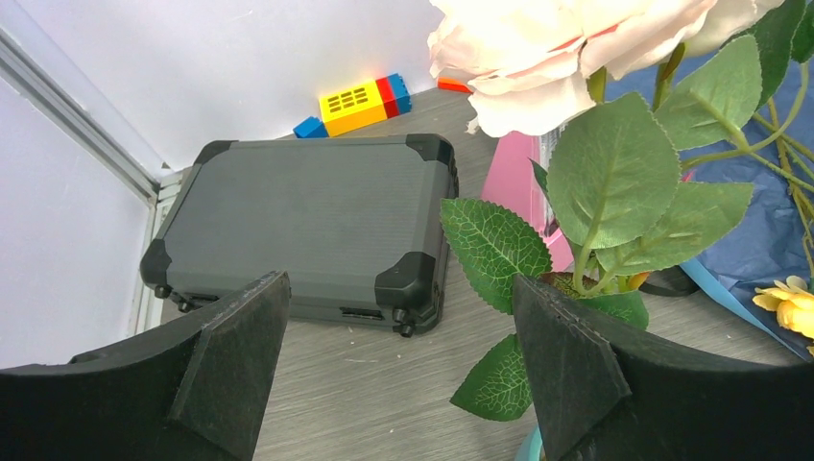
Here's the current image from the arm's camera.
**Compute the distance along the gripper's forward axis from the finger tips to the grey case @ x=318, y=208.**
225 mm

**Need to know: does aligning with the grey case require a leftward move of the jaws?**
Yes

